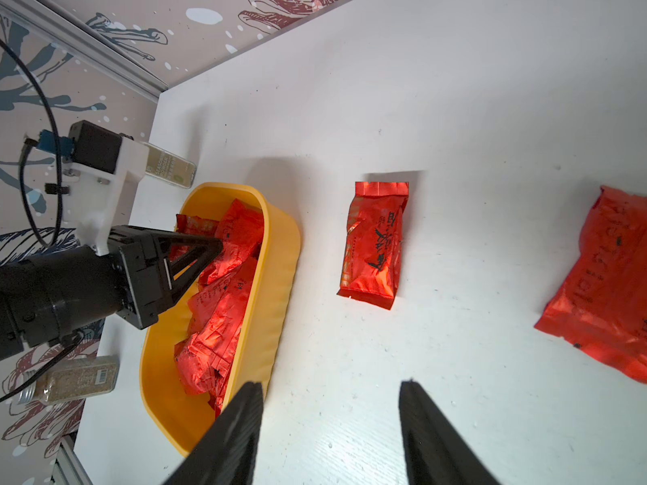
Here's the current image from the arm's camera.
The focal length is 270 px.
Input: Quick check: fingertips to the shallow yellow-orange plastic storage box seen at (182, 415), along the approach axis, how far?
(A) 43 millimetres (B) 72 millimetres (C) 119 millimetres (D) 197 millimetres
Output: C
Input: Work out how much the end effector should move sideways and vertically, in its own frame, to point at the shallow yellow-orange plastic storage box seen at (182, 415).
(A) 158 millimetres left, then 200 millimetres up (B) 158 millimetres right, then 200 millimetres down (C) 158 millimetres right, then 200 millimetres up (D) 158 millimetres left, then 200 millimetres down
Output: D
